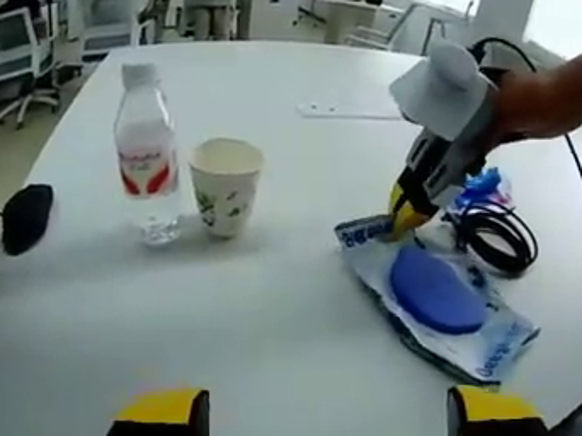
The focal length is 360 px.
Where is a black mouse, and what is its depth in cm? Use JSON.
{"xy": [24, 217], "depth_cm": 28.8}
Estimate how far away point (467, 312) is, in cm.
31.6
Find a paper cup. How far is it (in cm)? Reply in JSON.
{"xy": [233, 184], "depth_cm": 30.2}
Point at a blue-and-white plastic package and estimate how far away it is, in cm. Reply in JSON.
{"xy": [482, 355], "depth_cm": 28.8}
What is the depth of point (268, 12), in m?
2.793
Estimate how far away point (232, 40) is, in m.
2.850
